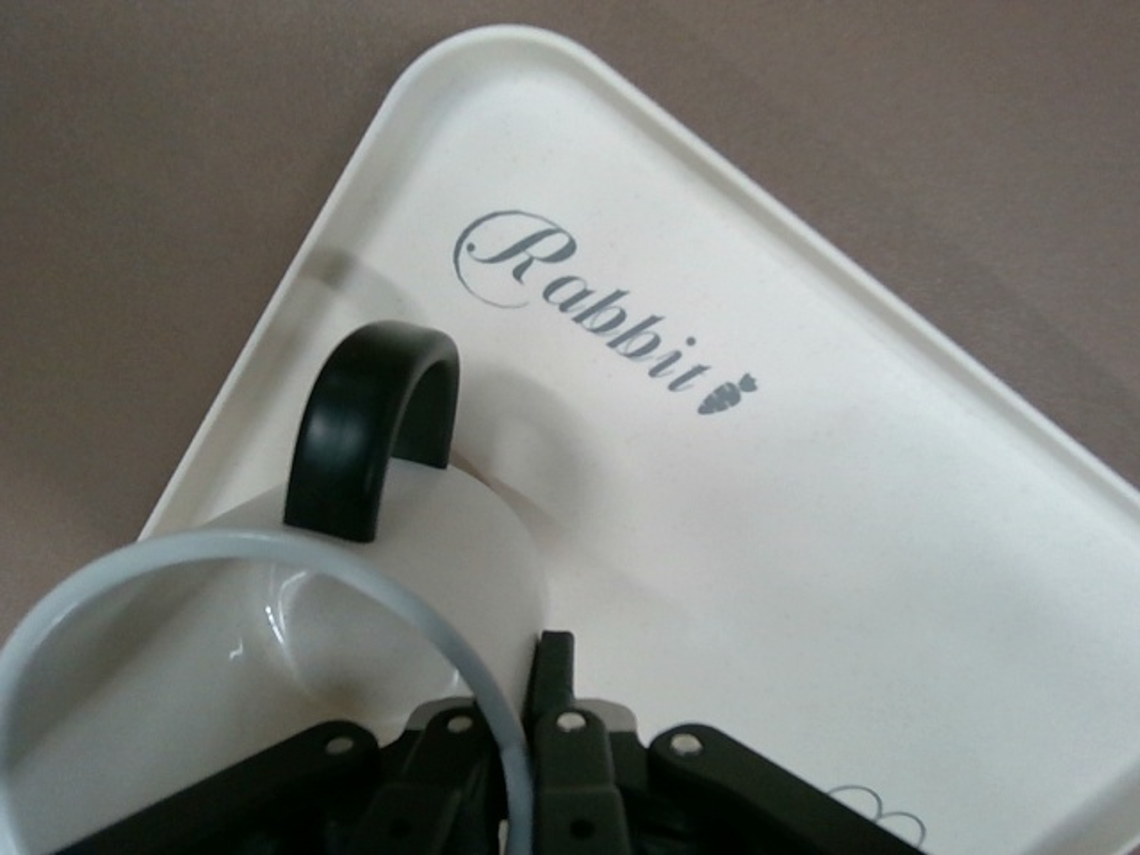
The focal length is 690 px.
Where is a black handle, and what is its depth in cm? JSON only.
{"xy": [385, 390], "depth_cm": 10.8}
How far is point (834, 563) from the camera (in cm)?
19.9
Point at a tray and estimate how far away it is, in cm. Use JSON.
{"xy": [825, 547], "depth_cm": 19.8}
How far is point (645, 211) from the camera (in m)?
0.171
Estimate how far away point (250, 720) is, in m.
0.160
